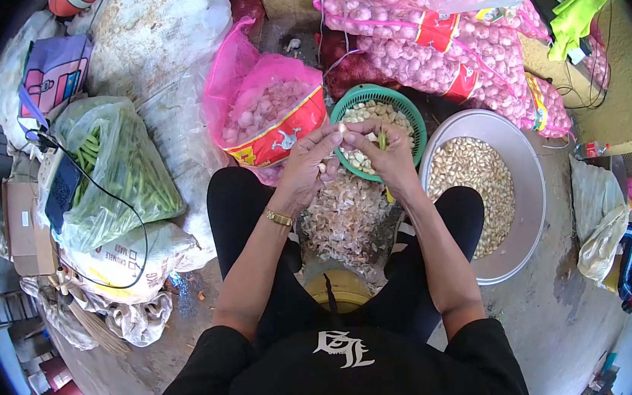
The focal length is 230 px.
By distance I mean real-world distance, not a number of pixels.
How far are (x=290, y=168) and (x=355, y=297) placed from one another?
34.6 centimetres

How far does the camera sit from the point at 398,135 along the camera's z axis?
310 mm

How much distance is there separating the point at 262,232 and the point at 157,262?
295 mm

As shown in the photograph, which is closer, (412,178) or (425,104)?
(412,178)

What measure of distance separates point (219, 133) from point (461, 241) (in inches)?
22.19

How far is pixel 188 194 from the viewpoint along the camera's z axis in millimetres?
513

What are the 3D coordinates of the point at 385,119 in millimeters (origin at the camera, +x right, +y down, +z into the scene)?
(234, -269, 744)

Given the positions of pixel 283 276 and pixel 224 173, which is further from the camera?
pixel 283 276

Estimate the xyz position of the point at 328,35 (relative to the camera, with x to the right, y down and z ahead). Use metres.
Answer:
(0.037, -0.564, 0.666)

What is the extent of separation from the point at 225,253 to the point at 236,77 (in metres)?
0.415

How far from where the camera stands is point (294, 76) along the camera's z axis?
52.8 centimetres

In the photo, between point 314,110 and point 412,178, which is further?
point 314,110

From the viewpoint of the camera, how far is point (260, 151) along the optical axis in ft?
1.753

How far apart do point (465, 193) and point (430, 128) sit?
0.484 meters

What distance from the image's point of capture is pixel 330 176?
13.30 inches

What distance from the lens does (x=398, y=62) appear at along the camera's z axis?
1.913 feet

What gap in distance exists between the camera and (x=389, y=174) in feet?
0.998

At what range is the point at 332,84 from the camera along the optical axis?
0.762 m

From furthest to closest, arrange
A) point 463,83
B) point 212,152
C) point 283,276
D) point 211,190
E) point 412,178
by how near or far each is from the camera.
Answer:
point 463,83 → point 212,152 → point 283,276 → point 211,190 → point 412,178

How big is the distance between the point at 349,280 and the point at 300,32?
99.7cm

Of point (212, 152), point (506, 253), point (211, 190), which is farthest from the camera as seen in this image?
point (506, 253)

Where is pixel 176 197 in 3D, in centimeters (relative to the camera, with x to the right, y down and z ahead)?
(-32.0, -0.3, 46.9)

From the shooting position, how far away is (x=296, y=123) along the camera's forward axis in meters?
0.521
